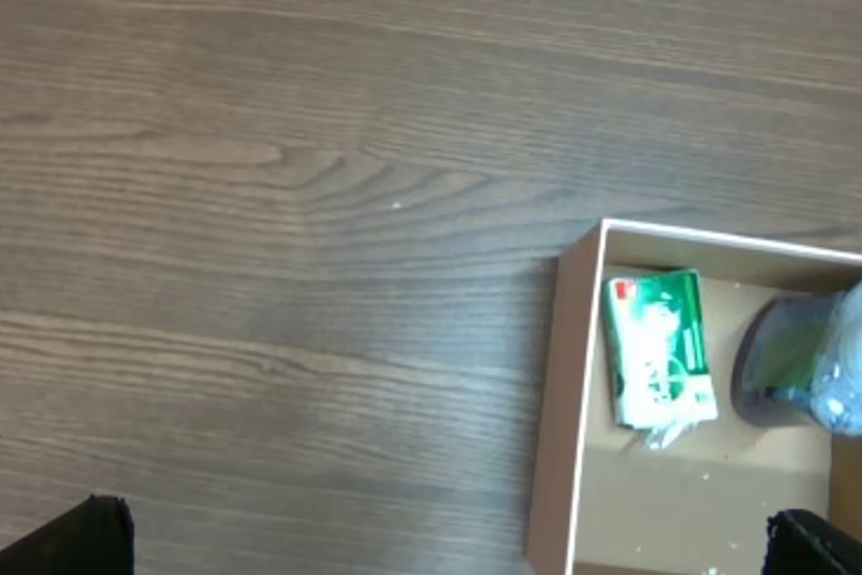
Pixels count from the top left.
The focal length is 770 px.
fingertip-to-green Dettol soap pack located at (655, 333) distance: 368 millimetres.
the bottle located at (844, 354) side-to-side offset relative to the gripper: 187 millimetres right.
the bottle located at (844, 354) distance from viewpoint: 369 millimetres.
